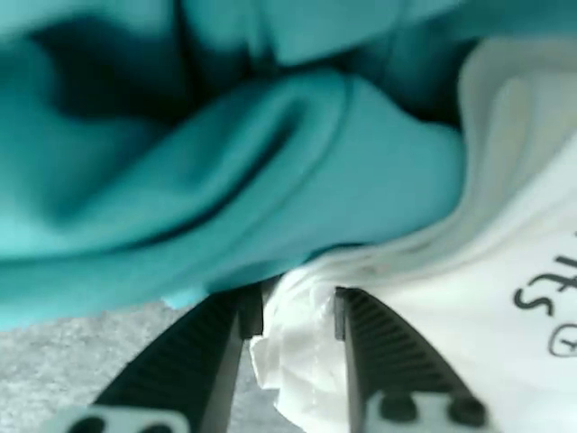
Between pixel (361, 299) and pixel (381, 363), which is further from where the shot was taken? Pixel (361, 299)
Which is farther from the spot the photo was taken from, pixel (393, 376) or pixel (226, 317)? Pixel (226, 317)
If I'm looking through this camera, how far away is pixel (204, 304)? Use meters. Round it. 0.12 m
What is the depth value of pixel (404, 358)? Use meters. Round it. 0.09 m
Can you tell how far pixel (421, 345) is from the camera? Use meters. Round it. 0.10 m
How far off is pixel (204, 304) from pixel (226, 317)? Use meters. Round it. 0.01 m
